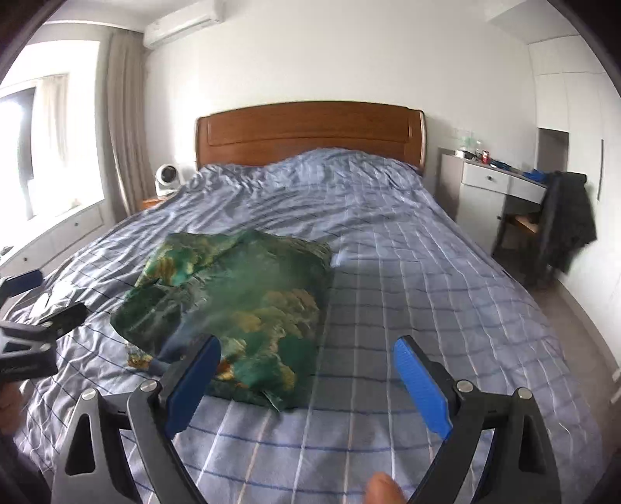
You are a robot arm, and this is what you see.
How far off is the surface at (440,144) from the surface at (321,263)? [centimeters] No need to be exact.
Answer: 192 cm.
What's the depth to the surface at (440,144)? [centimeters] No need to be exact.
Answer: 161 cm.
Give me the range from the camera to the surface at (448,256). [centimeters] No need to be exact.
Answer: 60 cm.
